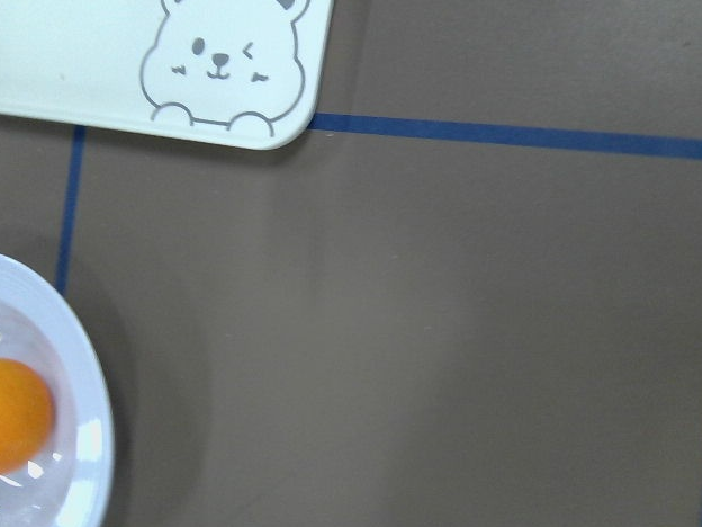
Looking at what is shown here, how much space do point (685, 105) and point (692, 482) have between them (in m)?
0.18

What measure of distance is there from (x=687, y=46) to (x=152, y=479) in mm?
392

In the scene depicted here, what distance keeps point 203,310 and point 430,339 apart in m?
0.14

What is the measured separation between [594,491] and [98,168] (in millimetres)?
357

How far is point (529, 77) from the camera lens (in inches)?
10.81

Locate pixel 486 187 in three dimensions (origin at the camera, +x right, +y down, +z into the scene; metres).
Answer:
(0.073, -0.041, 0.280)

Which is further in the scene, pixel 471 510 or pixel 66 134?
pixel 66 134

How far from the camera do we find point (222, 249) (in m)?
0.33

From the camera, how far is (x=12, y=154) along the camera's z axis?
377 millimetres

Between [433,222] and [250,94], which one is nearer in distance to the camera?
[433,222]

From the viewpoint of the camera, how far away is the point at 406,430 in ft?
0.95

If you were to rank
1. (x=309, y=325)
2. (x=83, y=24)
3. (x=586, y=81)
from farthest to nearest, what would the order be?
(x=83, y=24), (x=309, y=325), (x=586, y=81)

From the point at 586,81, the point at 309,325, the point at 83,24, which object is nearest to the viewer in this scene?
the point at 586,81

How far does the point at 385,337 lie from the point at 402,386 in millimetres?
29

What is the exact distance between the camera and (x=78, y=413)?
31.4cm

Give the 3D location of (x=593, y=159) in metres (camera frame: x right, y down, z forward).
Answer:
(0.124, -0.053, 0.265)

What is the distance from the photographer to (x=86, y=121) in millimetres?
344

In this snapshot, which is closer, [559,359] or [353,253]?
[559,359]

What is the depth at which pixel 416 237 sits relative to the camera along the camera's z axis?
11.43 inches

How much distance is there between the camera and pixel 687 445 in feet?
0.82

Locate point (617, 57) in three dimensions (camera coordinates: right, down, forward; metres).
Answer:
(0.136, -0.105, 0.263)

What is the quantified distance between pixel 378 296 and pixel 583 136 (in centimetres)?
13.7

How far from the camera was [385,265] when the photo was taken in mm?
295
